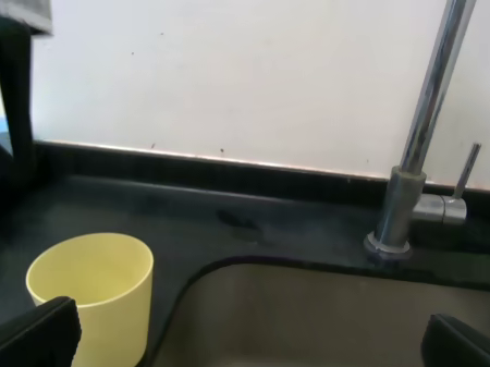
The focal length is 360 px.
In this wrist-cam shot, is the tap on the left or the right side of the fingers?
Options: left | right
right
Give me the range from the camera to the tap.
Options: 397 millimeters | 720 millimeters | 219 millimeters | 1304 millimeters
397 millimeters
